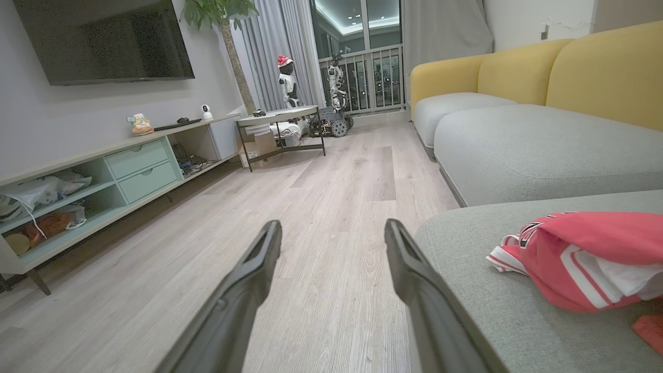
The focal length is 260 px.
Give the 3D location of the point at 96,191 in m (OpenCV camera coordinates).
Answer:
(-1.355, 0.033, 1.459)

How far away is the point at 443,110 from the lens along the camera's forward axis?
173.3cm

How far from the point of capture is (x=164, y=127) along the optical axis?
2039mm

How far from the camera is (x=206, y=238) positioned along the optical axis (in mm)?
1338

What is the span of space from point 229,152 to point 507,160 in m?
2.162

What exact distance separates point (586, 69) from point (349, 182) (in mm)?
1302

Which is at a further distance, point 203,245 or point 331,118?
point 331,118

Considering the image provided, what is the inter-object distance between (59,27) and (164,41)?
790 mm

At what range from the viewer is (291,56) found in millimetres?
3633

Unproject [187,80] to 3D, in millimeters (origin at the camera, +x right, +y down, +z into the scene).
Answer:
(-1348, -994, 2403)

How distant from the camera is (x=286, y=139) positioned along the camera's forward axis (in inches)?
120.08

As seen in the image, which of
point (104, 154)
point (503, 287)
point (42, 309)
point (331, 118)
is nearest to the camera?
point (503, 287)

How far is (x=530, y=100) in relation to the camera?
1.577 m

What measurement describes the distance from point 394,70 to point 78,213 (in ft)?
12.226

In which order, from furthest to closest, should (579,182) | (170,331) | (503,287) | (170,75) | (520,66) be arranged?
1. (170,75)
2. (520,66)
3. (170,331)
4. (579,182)
5. (503,287)

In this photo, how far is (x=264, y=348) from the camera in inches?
27.25

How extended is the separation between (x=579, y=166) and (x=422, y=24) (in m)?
3.288

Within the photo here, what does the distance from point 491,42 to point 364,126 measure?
1.771 metres

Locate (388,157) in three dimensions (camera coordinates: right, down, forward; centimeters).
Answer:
(46.3, -23.1, 212.3)

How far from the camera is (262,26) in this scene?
3.444 m

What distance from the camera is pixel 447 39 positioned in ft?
10.340

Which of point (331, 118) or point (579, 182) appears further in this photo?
point (331, 118)

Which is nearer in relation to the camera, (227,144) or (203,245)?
(203,245)
